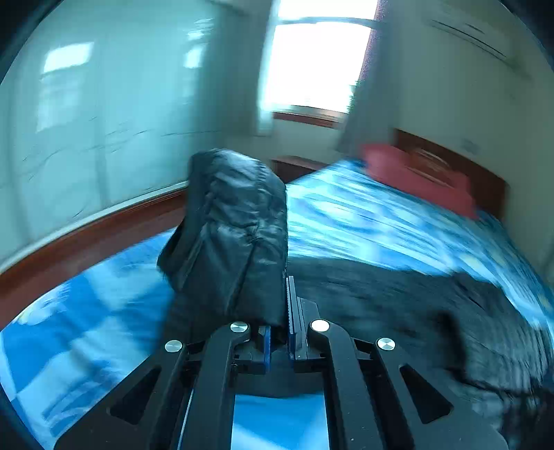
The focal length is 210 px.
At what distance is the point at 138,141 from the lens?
1.394 meters

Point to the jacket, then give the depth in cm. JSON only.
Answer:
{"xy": [415, 311], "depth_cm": 26.0}

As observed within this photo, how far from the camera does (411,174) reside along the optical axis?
43.88 inches

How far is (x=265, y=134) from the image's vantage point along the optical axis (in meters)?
2.021

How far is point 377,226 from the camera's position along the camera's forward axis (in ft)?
1.801

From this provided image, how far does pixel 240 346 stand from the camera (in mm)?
69

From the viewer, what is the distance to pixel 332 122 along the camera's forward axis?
1665 millimetres

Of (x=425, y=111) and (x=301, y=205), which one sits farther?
(x=425, y=111)

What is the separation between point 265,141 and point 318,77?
0.906 m

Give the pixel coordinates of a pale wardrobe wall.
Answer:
[86,121]

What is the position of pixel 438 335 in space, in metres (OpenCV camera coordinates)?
(0.239, 0.156, 0.217)

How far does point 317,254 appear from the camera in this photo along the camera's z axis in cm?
37.9

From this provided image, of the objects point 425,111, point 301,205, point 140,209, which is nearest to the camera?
point 301,205

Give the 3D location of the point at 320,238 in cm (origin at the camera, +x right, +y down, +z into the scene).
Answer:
(8.9, 1.6, 43.7)

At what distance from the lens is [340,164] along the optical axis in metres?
1.353

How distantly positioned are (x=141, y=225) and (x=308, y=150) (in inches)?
63.66

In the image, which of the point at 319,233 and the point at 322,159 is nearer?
the point at 319,233

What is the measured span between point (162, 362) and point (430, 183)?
4.773 ft

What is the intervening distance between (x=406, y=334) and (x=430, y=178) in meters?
1.251
